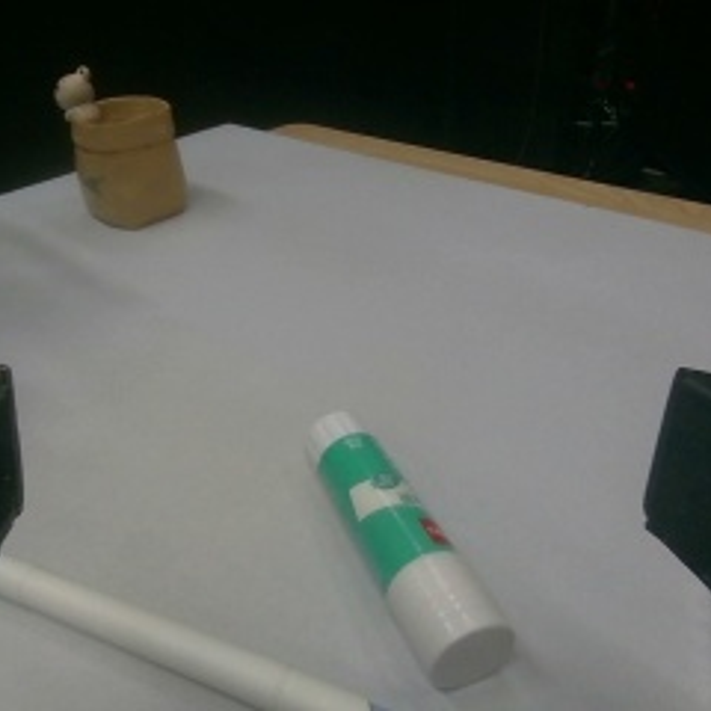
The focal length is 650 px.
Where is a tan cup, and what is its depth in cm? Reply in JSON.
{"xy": [128, 167], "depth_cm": 44.9}
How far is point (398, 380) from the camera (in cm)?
29.2
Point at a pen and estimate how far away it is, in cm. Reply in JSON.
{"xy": [250, 676], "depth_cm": 17.1}
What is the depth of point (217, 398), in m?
0.293
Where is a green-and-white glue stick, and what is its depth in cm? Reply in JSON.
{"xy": [448, 614], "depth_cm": 16.6}
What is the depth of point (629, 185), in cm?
191.7
